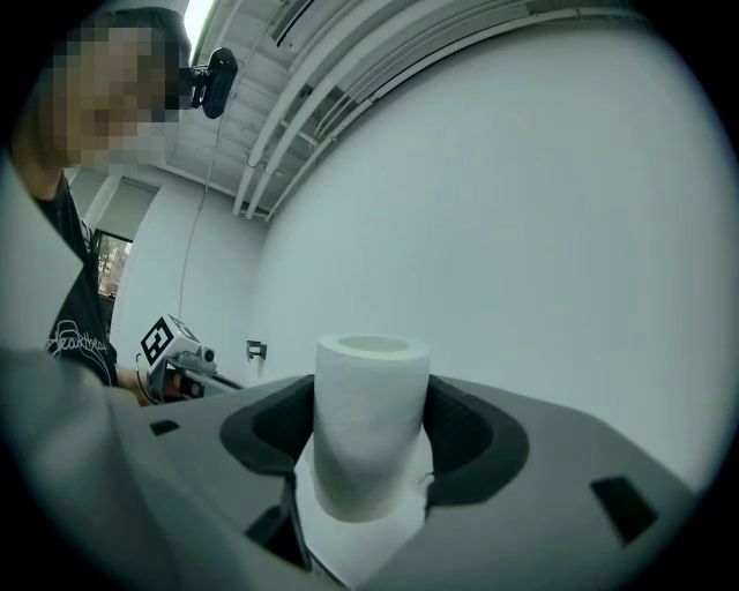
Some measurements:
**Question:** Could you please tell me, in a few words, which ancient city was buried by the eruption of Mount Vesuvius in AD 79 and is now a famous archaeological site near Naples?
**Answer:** The city of Pompeii

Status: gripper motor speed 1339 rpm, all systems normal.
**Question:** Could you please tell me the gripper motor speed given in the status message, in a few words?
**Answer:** 1339 rpm

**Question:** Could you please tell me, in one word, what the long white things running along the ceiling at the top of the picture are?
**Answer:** Pipes

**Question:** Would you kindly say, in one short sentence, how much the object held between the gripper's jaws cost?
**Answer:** I'm sorry, but the photo can't tell me how much it cost.

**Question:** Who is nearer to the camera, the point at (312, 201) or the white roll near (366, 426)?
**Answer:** the white roll near (366, 426)

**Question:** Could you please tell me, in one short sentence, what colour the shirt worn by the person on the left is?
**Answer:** The person's shirt is black.

